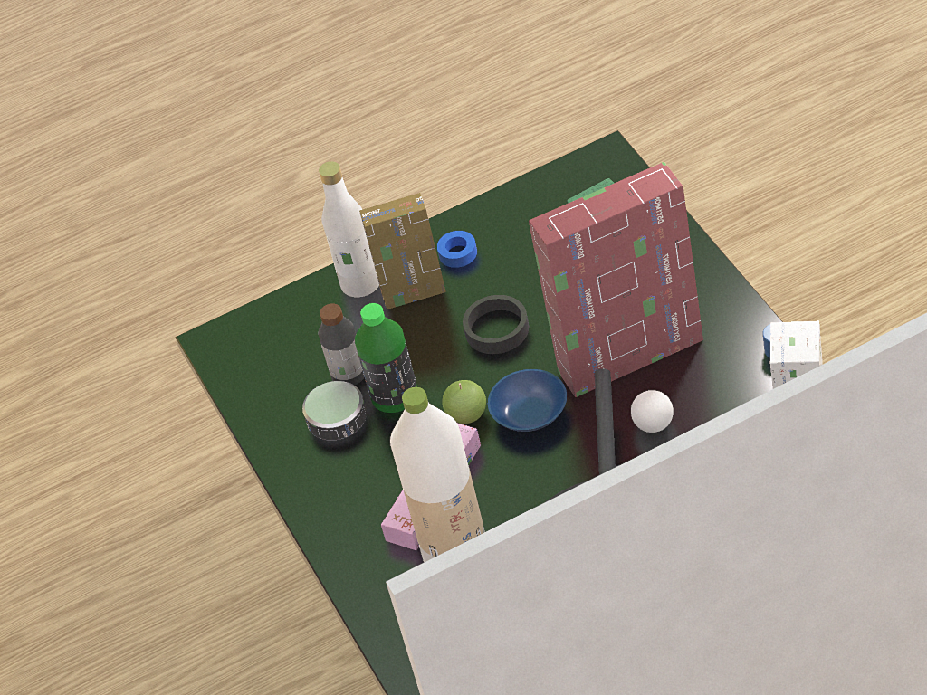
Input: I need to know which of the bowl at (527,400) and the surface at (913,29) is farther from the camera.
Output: The surface at (913,29)
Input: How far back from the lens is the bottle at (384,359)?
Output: 10.9 feet
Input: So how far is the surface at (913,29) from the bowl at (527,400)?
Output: 5.4 feet
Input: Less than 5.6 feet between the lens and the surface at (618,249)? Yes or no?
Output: No
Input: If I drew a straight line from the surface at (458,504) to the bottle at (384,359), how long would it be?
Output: 1.0 feet
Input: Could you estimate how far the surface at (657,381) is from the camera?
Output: 11.1 feet
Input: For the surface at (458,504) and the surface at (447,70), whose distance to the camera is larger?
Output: The surface at (447,70)
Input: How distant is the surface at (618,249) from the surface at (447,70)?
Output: 5.5 feet
